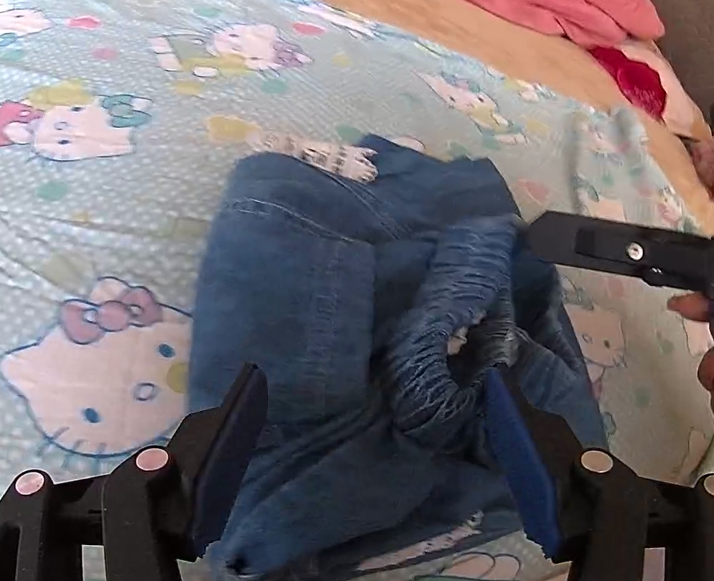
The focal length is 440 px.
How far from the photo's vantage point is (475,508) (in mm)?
154

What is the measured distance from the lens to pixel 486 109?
41.8 cm

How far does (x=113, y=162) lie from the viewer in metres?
0.210

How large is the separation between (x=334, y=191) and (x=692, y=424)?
1.067 ft

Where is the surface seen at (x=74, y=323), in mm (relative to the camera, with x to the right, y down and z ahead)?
(-117, 15, 156)

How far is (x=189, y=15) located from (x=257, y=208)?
27.5 centimetres

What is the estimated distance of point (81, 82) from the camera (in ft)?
0.757

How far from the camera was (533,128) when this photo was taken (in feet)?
1.445

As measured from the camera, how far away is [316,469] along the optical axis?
135 millimetres

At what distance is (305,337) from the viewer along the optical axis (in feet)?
0.515

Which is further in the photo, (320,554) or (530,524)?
(320,554)

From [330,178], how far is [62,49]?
244 millimetres

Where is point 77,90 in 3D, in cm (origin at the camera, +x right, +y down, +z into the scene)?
(-18.5, -12.7, 22.6)

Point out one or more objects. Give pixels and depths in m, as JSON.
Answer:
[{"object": "pants", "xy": [343, 327], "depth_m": 0.161}]

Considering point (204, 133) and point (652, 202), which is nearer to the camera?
point (204, 133)

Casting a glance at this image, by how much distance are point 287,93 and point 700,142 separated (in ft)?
3.439

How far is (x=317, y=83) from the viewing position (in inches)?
12.51
